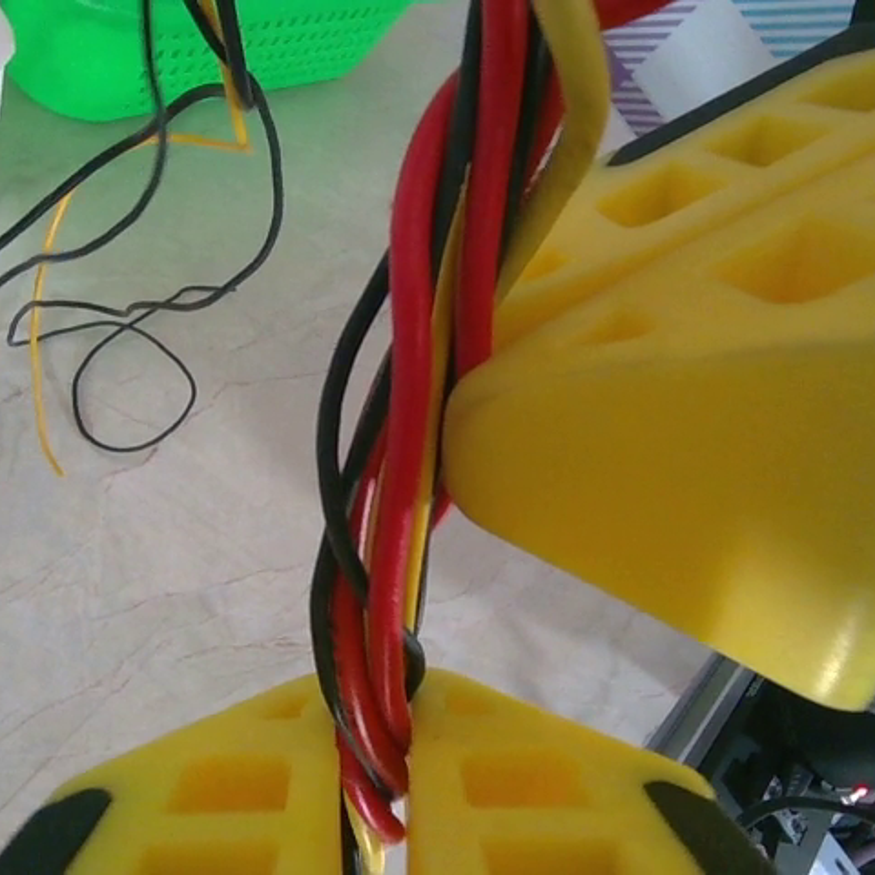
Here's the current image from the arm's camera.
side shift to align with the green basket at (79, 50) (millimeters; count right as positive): -106
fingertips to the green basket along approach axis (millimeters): 230
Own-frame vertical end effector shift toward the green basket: up
